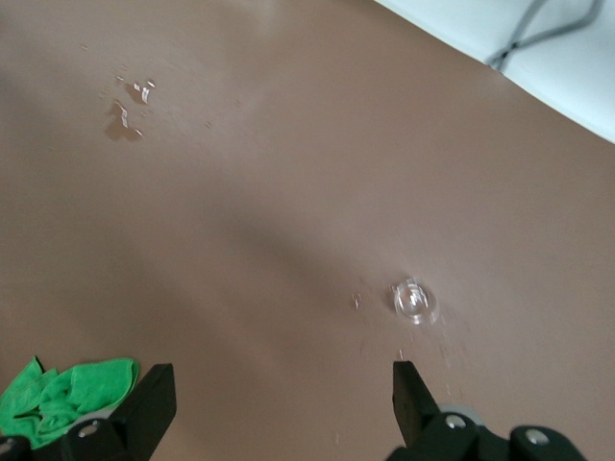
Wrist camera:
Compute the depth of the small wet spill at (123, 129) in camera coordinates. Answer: 0.609 m
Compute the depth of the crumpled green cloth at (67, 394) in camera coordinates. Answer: 0.541 m
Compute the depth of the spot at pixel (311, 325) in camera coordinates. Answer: 0.516 m
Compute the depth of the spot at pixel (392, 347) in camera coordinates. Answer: 0.492 m
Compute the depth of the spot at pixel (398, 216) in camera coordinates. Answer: 0.509 m
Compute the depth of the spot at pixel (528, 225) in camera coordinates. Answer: 0.475 m
